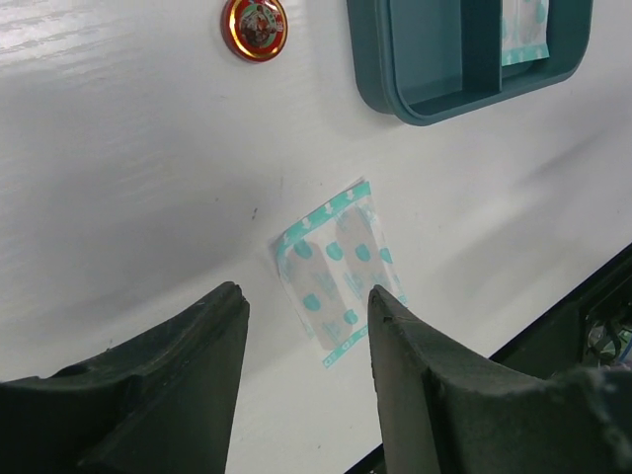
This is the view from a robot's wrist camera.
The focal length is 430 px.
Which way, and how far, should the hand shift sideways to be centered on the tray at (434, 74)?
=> 6.4cm right.
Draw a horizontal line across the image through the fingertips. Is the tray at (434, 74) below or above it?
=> In the image, the tray at (434, 74) is above the fingertips.
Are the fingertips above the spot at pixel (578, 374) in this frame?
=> Yes.
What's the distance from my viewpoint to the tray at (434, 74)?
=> Looks like 22.7cm.
